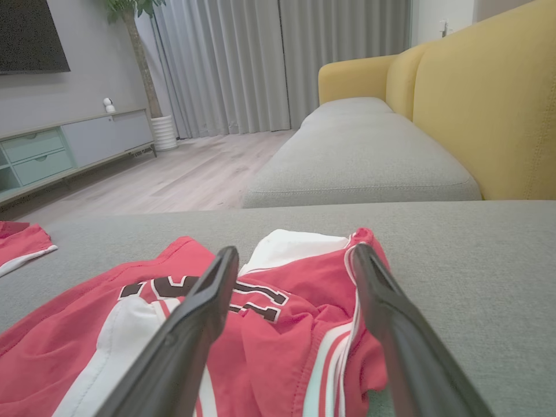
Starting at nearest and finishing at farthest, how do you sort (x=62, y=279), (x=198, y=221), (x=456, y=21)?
(x=62, y=279) → (x=198, y=221) → (x=456, y=21)

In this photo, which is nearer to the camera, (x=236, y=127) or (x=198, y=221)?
(x=198, y=221)

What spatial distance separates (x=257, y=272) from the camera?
0.814 feet

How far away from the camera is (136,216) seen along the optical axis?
0.533m

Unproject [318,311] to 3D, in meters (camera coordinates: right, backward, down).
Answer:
(0.030, -0.204, 0.076)

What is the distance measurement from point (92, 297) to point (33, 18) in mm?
3055

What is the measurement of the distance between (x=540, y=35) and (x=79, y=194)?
2.604m

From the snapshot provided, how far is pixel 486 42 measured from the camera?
675 millimetres

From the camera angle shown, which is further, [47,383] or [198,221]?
[198,221]

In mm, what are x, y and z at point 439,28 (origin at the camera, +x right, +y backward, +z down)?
(1149, -2044, -1287)

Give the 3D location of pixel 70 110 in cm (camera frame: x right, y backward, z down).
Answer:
(-182.7, -262.5, -85.7)

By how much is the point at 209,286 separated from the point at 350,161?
0.682 metres

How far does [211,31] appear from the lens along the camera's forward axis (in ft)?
11.703

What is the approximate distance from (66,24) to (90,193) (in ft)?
5.278

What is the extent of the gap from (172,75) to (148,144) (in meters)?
1.270

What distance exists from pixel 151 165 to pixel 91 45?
1.287 metres

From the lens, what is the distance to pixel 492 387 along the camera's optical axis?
16.0cm

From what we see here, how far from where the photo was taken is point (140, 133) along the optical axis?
116.74 inches

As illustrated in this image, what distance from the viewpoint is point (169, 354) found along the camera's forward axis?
0.213 feet

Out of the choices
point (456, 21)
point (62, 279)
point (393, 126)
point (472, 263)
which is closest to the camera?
point (472, 263)

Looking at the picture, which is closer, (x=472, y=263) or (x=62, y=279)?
(x=472, y=263)

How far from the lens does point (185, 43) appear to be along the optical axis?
3679 mm

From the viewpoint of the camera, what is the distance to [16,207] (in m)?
2.139
